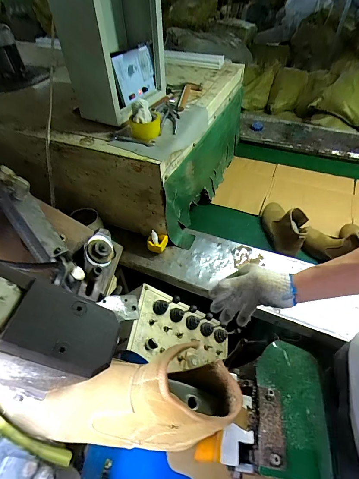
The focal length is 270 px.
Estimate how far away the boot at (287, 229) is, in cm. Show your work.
Edges: (278, 204), (278, 253)
Actual size ≈ 19.3 cm
Apparent size = 253 − 204 = 49 px
Distance = focal length × actual size / apparent size = 270 × 19.3 / 49 = 106.3 cm
